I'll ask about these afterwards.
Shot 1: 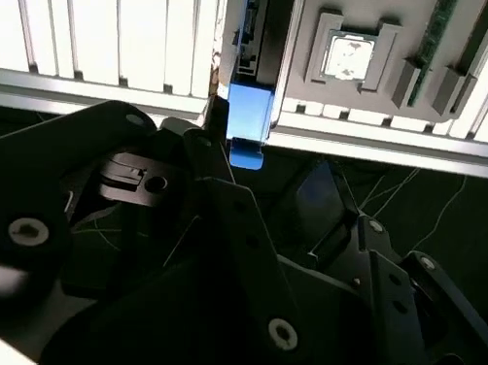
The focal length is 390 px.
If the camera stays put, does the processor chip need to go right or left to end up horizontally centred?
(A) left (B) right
(A) left
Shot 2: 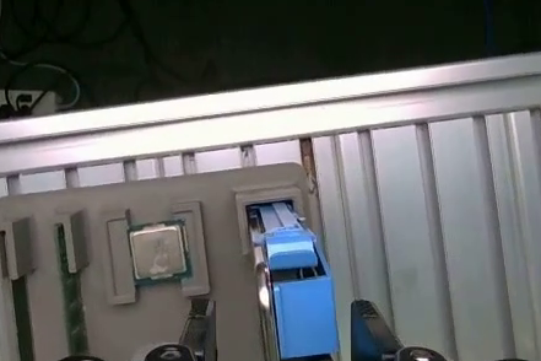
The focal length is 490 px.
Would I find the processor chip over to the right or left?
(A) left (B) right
(A) left
